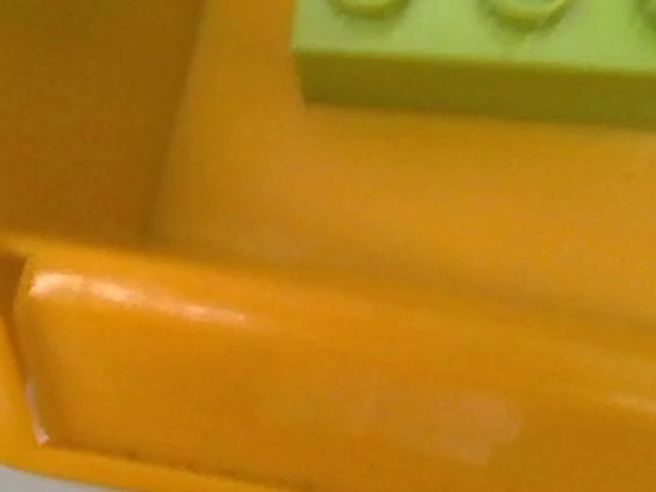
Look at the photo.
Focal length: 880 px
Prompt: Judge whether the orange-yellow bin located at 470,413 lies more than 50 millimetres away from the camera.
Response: yes

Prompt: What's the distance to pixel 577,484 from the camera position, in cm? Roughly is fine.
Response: approximately 7 centimetres

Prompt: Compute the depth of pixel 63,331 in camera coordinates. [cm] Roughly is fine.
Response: approximately 7 centimetres

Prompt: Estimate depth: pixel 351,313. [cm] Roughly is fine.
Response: approximately 6 centimetres

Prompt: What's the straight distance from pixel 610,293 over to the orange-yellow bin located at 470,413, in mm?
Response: approximately 46 millimetres

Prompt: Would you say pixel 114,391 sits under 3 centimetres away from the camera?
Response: no

